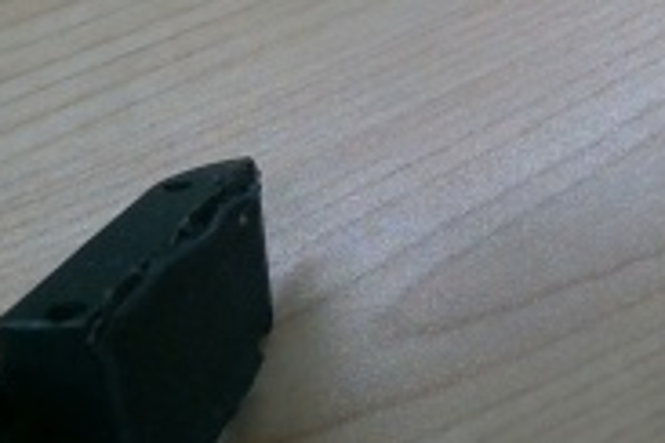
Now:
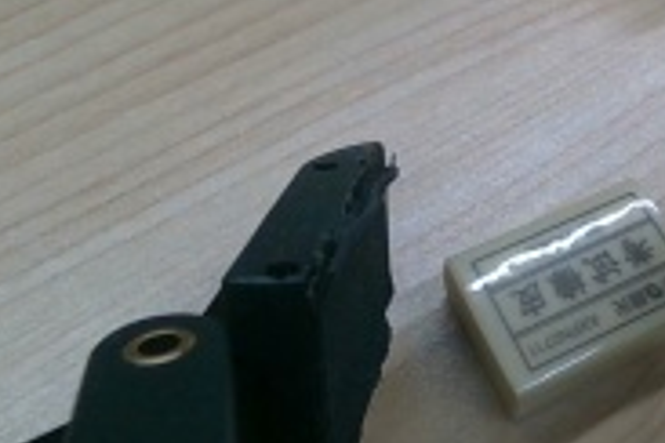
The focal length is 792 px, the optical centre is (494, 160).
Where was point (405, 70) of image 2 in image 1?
out of view
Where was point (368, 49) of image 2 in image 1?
out of view
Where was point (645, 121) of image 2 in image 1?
out of view
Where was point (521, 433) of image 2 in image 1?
out of view
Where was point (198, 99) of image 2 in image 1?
out of view
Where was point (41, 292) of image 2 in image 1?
out of view
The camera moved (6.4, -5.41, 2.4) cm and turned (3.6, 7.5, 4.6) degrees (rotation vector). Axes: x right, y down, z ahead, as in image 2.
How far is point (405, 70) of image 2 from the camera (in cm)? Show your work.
Same point in image 1: out of view, so can't triangulate
Depth by eye ≈ 14.5 cm
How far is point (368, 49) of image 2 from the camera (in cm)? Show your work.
Same point in image 1: out of view, so can't triangulate
Depth by eye ≈ 14.7 cm
